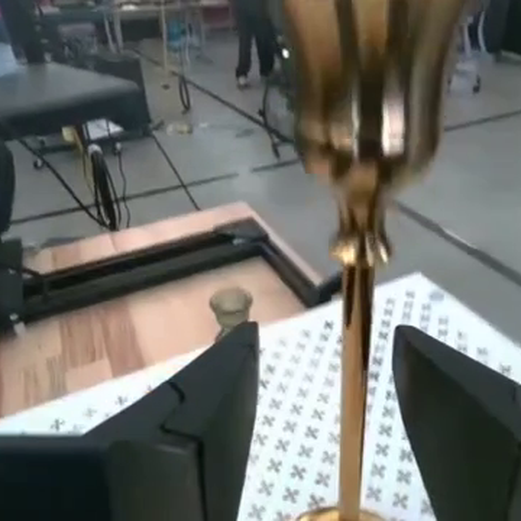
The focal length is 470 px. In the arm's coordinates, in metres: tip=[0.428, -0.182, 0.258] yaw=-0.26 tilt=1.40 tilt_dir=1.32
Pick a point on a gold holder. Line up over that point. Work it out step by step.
Gold holder: pixel (371, 45)
Spot straight below the gripper: below the picture
Offset right in the picture ~ 0.005 m
Offset up in the picture ~ -0.014 m (measured in the arm's xy plane; from this camera angle, the point appears above the landing spot)
Picture right, in the arm's axes = (cos(yaw), sin(yaw)) = (cos(-0.26), sin(-0.26)) = (0.966, -0.257)
Picture up, in the arm's axes = (-sin(yaw), cos(yaw)) = (0.257, 0.966)
Move = offset right * picture right + offset up * picture up = 0.005 * (0.966, -0.257) + (-0.014) * (0.257, 0.966) = (0.001, -0.015) m
Goal = tip + move = (0.428, -0.182) + (0.001, -0.015) = (0.429, -0.197) m
Distance to move = sqrt(0.001**2 + (-0.015)**2) = 0.015 m
Lined up before the move (within 0.02 m)? 0.015 < 0.02, so yes
